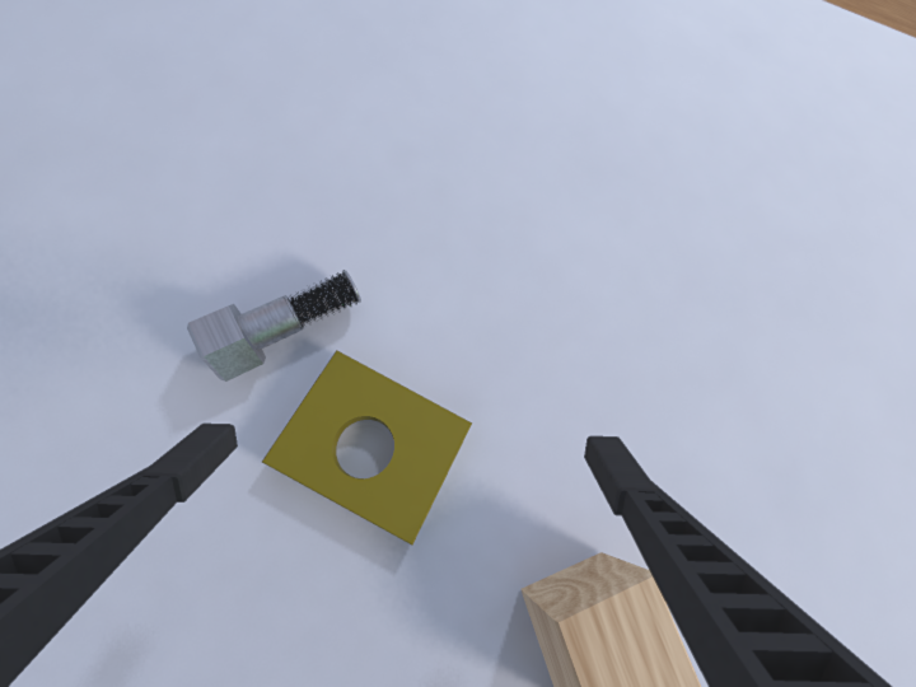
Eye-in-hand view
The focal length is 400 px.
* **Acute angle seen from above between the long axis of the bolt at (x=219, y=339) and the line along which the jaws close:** 33°
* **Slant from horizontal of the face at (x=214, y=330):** 0°
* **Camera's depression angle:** 70°
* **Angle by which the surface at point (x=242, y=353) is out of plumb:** 30°
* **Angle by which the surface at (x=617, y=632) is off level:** 0°
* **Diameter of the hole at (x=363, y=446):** 2 centimeters
